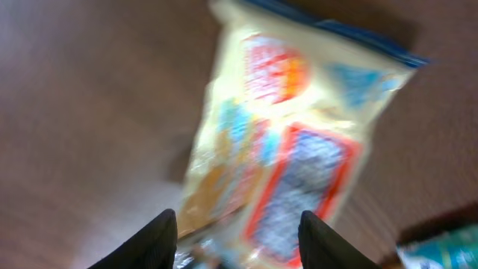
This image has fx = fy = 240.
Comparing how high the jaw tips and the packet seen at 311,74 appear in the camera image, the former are lower.
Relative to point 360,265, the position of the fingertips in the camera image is higher.
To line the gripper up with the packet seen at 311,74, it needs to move 0.051 metres right.
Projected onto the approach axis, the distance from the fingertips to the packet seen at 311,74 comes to 0.099 metres.
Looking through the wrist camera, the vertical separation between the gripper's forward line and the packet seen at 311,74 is 0.039 metres up.
